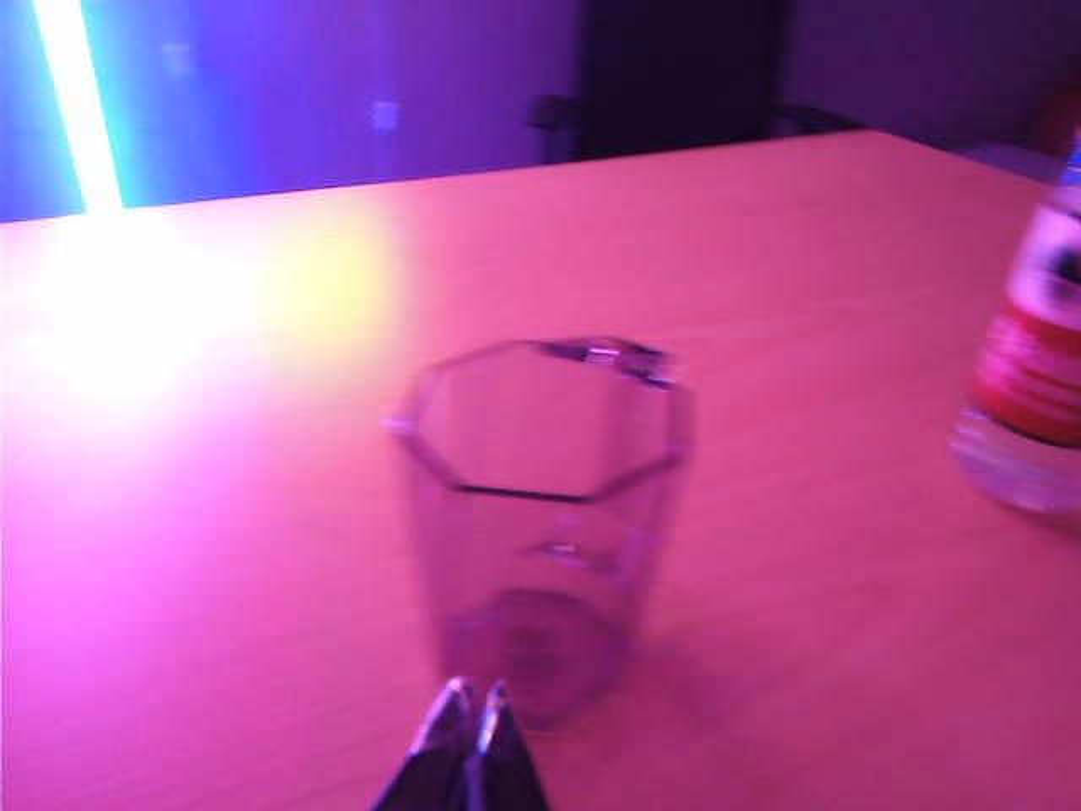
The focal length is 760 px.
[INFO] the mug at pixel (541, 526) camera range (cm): 19
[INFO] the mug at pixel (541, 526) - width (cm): 7
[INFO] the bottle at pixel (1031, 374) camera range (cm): 32
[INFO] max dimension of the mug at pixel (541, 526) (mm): 117
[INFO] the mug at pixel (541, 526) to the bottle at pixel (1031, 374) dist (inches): 10
